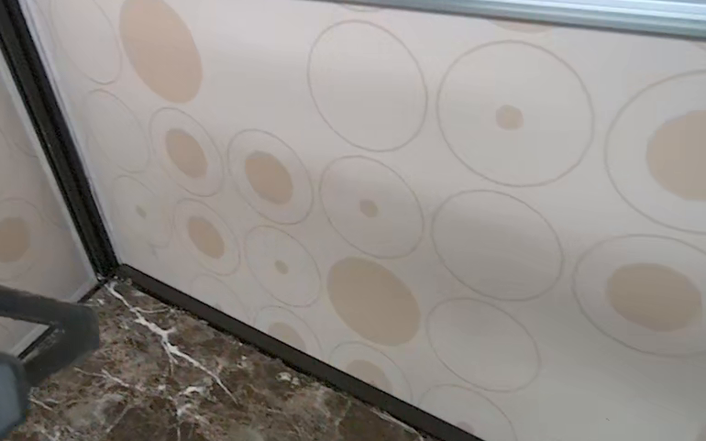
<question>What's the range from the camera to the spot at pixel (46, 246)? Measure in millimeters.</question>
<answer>789</answer>
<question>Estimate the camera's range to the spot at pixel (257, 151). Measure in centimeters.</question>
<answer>59.9</answer>
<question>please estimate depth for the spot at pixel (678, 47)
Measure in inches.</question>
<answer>15.0</answer>
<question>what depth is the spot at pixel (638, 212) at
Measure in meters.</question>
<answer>0.446</answer>
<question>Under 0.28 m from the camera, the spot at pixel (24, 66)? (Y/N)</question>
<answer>N</answer>
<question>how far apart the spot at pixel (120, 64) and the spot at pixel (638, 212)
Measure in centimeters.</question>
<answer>48.9</answer>
